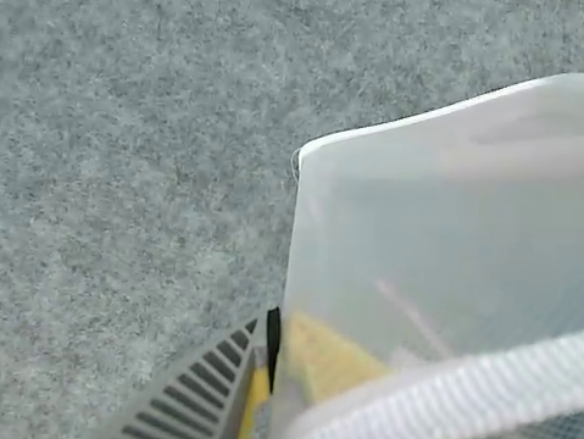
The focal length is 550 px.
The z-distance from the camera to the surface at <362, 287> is 0.192 metres.
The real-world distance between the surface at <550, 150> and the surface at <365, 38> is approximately 0.100 metres.
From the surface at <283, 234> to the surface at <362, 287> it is 0.076 metres.
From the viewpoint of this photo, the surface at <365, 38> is 0.257 metres away.
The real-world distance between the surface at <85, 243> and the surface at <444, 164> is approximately 0.162 metres.
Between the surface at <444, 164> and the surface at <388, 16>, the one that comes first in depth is the surface at <444, 164>.
